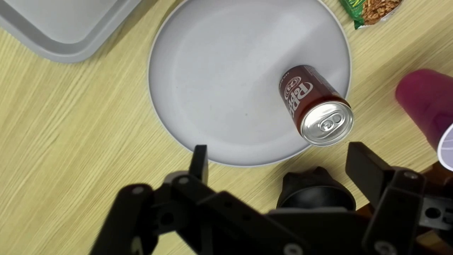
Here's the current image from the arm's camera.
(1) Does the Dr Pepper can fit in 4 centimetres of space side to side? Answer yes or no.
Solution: no
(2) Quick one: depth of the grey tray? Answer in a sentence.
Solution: It's about 31.4 centimetres away.
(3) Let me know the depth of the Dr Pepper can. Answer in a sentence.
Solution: It's roughly 25.2 centimetres from the lens.
